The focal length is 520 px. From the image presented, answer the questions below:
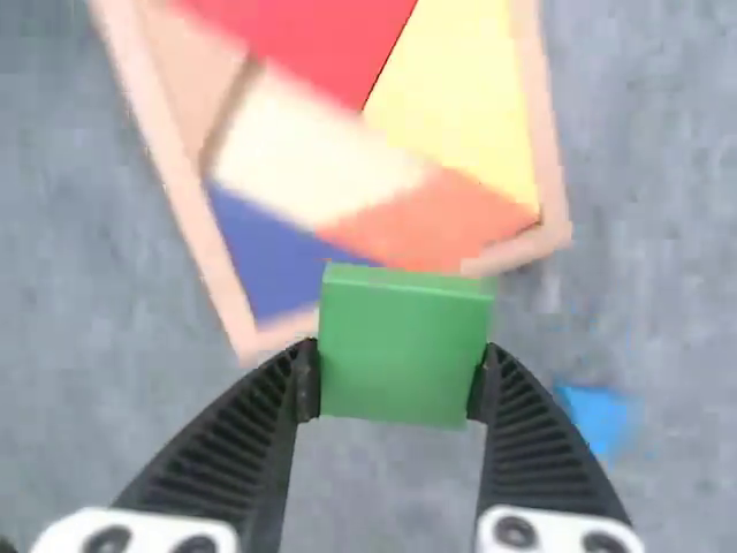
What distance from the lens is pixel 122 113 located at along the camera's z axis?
159 mm

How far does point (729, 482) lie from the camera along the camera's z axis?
9.41 inches

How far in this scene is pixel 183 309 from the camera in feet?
0.584

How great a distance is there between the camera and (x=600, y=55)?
17.8 cm

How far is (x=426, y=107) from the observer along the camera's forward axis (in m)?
0.163

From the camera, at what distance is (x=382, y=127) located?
0.163 meters

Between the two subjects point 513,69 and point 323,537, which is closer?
point 513,69

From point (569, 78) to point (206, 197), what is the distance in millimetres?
127

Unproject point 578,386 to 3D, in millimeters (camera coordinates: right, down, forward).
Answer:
(87, 47, 212)

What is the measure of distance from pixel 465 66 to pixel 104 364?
15.3 centimetres

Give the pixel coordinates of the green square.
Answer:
(403, 317)

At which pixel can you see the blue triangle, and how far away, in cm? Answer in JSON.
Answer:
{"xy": [598, 418], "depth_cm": 21.0}

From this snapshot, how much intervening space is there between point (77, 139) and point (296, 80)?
6.9 centimetres

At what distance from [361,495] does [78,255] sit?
137 millimetres

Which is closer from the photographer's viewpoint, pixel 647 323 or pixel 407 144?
pixel 407 144

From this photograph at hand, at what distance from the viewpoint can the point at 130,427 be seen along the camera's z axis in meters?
0.186

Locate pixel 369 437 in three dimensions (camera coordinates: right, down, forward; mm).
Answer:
(3, 65, 203)

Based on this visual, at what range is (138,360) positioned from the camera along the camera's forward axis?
0.180m
